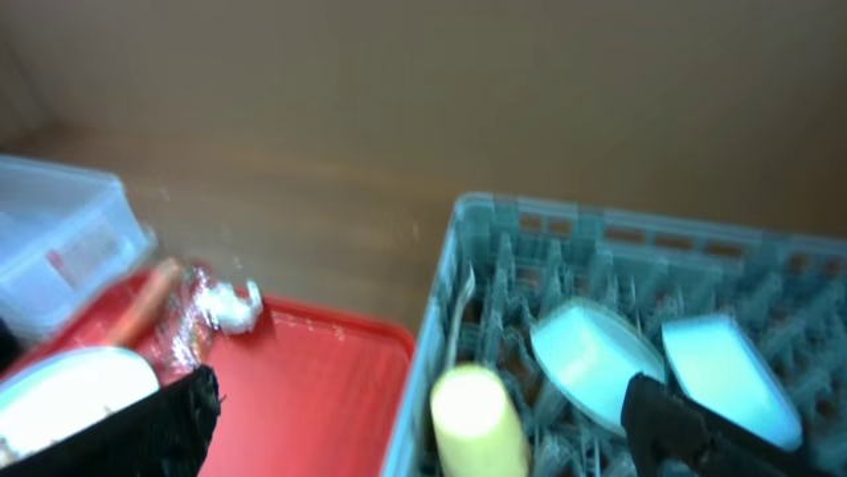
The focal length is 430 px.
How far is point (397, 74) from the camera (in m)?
0.612
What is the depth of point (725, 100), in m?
0.515
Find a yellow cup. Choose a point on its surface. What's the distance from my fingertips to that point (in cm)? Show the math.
Where the fingertips would meet: at (418, 394), depth ≈ 9.5 cm
Yellow cup: at (483, 445), depth ≈ 30.1 cm
Ahead = object depth - fingertip depth = 30.1 - 9.5 = 20.6 cm
Right of the fingertips ≈ 4.5 cm
Down from the fingertips ≈ 11.2 cm
Straight-line distance = √(ahead² + right² + down²) = √(20.6² + 4.5² + 11.2²) = 23.9 cm
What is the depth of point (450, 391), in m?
0.327
